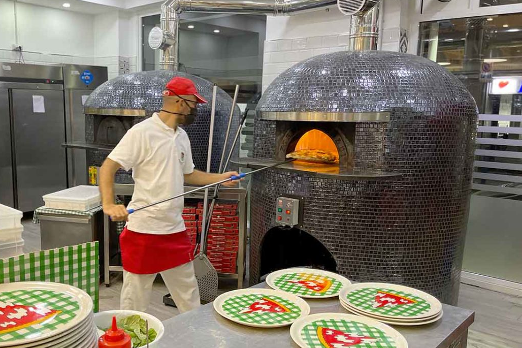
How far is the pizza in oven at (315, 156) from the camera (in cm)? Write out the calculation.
Endpoints: (286, 155), (338, 160)
True span ≈ 33.3 cm
Span in the image = √((338 - 286)² + (160 - 155)²) = 52 px
Focal length ≈ 480 px
Depth = focal length · true span / span in the image = 480 · 33.3 / 52 = 307.4 cm
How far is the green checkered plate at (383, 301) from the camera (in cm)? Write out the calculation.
Endpoints: (338, 297), (442, 304)
True span ≈ 34.8 cm
Span in the image = √((442 - 338)² + (304 - 297)²) = 104 px
Depth = focal length · true span / span in the image = 480 · 34.8 / 104 = 160.6 cm
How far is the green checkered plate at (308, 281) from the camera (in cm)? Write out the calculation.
Endpoints: (267, 274), (350, 284)
True span ≈ 31.2 cm
Span in the image = √((350 - 267)² + (284 - 274)²) = 84 px
Depth = focal length · true span / span in the image = 480 · 31.2 / 84 = 178.3 cm
